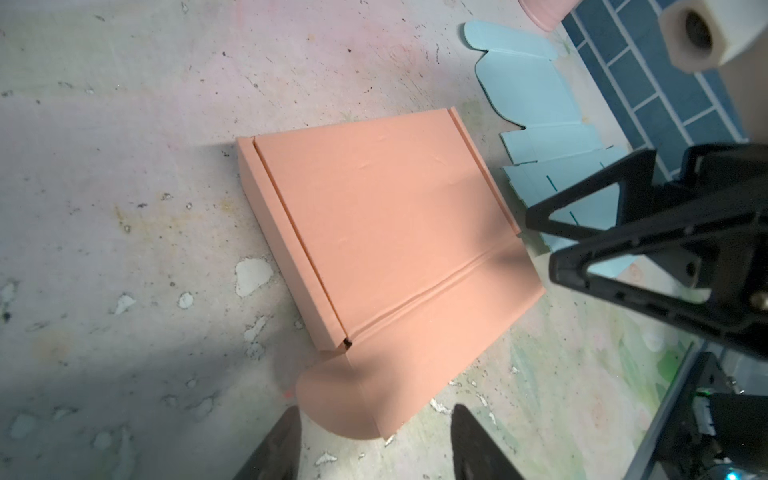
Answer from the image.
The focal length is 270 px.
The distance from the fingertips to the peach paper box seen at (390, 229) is 8.6 cm.
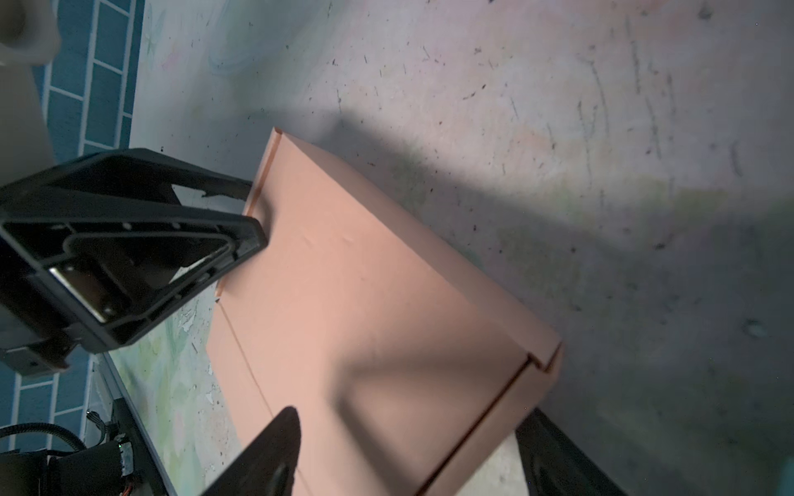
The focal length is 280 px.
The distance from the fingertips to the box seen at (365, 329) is 3.0 cm.
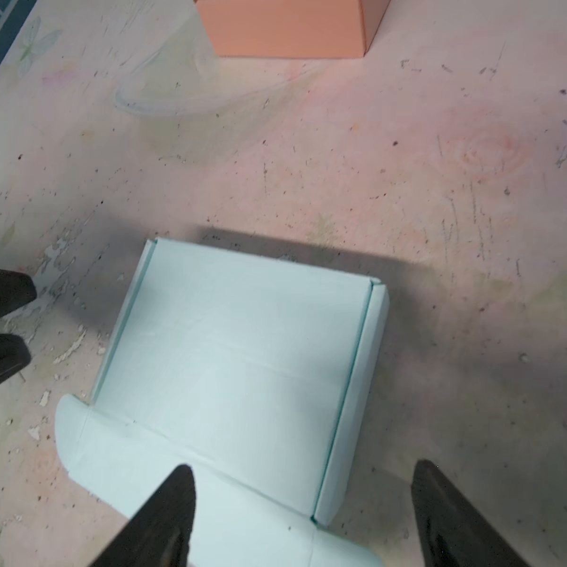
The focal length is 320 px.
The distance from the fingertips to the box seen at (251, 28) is 31.0 cm.
